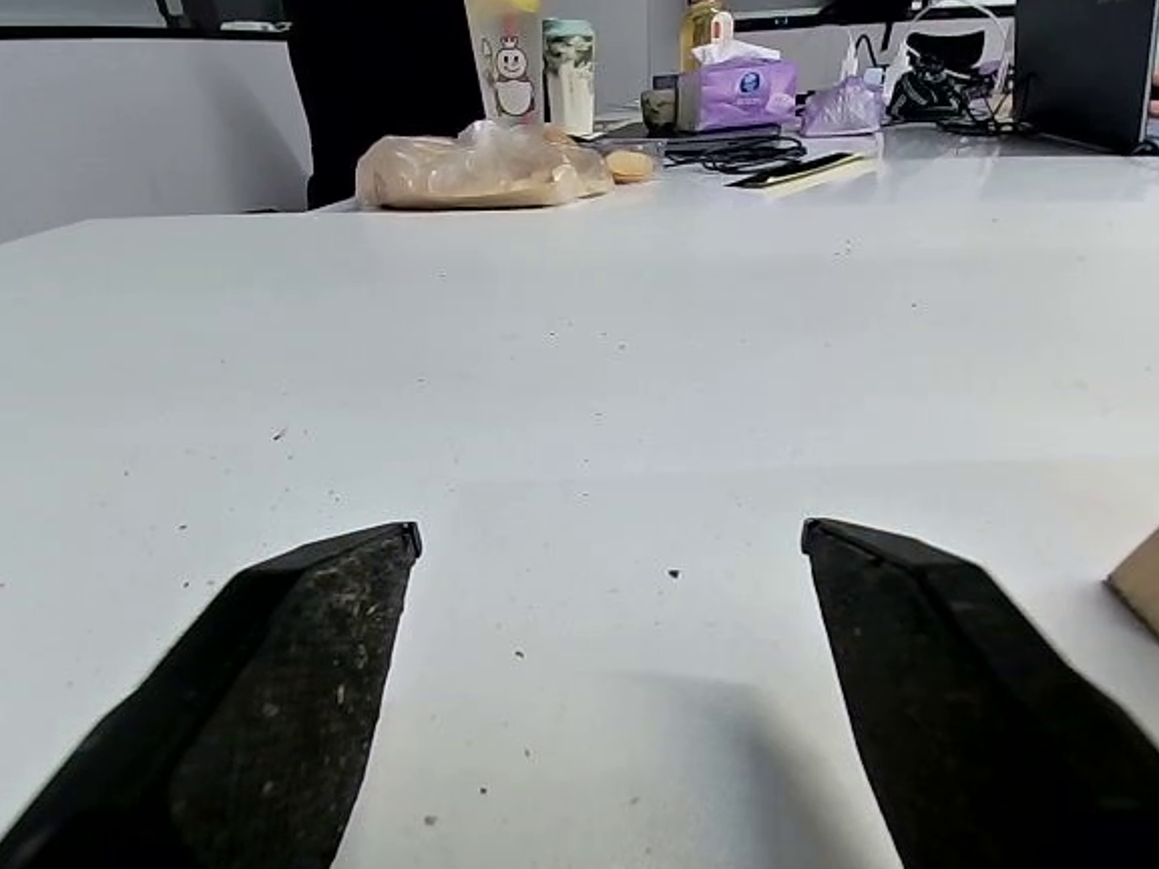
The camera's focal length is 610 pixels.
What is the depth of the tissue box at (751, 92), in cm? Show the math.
True size ≈ 14.5 cm
Edge pixels: (679, 100), (797, 88)
Size in pixels = √((797 − 679)² + (100 − 88)²) = 119 px
Distance = focal length × true size / size in pixels = 610 × 14.5 / 119 = 74.3 cm
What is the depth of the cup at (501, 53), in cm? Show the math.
True size ≈ 6.1 cm
Edge pixels: (479, 54), (542, 53)
Size in pixels = √((542 − 479)² + (54 − 53)²) = 63 px
Distance = focal length × true size / size in pixels = 610 × 6.1 / 63 = 59.1 cm
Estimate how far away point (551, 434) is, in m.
0.185
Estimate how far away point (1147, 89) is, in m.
0.527
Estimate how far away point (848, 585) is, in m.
0.085
